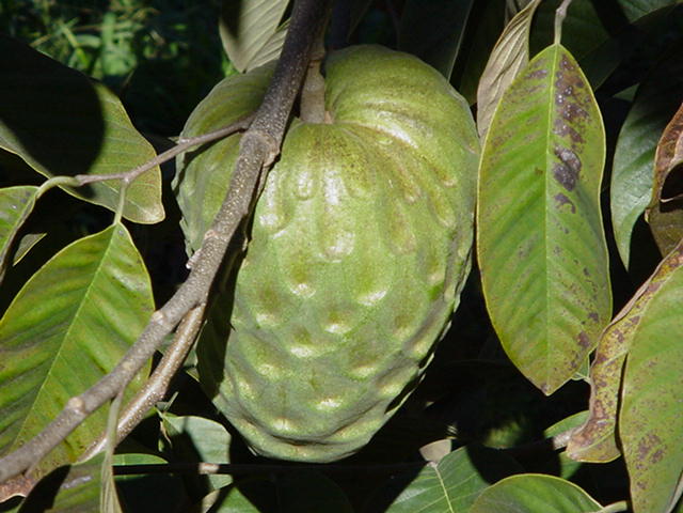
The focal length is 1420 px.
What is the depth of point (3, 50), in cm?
54.1
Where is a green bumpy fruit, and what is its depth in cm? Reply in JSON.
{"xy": [335, 251], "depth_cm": 46.6}
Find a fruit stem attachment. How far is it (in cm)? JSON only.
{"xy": [314, 84], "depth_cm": 50.2}
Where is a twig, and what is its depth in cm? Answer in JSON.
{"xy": [259, 467], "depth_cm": 59.0}
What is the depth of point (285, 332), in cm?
48.2
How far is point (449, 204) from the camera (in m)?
0.485
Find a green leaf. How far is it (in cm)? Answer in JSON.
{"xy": [544, 221], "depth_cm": 46.8}
